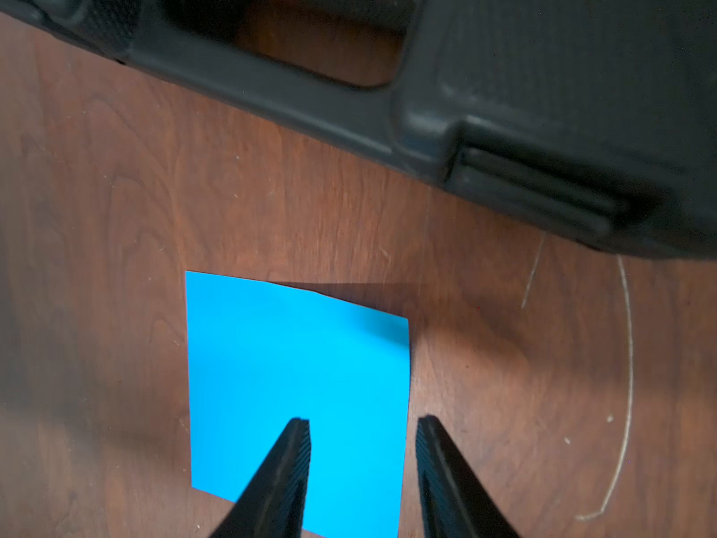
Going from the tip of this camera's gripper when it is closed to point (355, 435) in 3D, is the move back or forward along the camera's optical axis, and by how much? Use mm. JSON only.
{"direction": "forward", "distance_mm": 44}

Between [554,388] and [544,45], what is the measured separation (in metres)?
0.108

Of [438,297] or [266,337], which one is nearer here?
[438,297]

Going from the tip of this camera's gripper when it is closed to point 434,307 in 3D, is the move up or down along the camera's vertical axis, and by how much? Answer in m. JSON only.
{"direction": "up", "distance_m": 0.035}

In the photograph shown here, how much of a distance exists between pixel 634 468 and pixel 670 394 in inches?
1.16

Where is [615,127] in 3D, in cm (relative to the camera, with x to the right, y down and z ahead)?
(4.2, -2.1, 4.8)

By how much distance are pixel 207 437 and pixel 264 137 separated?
0.496 feet

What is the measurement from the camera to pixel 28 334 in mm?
208

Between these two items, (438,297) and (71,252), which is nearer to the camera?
(438,297)

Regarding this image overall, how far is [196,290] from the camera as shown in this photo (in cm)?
15.8

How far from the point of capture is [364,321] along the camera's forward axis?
5.11 inches

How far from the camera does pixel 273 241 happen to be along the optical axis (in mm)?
140

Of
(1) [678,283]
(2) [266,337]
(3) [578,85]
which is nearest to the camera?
(3) [578,85]

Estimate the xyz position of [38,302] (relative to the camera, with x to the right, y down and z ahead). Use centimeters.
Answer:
(-20.6, 2.0, 19.9)

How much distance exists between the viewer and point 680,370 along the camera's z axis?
0.328ft

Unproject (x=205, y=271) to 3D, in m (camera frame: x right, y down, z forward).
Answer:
(-0.077, 0.001, 0.154)

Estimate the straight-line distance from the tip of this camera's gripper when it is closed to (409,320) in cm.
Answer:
4.5

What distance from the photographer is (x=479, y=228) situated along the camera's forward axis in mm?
112

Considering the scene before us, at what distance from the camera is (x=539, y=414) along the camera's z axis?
0.115 m

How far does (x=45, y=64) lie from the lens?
0.541 ft

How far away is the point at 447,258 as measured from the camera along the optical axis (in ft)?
0.383

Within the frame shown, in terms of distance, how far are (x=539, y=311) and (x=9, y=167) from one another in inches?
11.80

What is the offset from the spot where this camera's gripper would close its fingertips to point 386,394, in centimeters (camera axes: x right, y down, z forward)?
(1.0, 0.2, 3.6)

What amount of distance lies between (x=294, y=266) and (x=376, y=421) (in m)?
0.075

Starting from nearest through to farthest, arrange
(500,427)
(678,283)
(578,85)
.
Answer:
(578,85), (678,283), (500,427)

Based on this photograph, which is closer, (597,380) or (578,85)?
(578,85)

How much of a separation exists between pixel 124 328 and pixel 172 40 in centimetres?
15.3
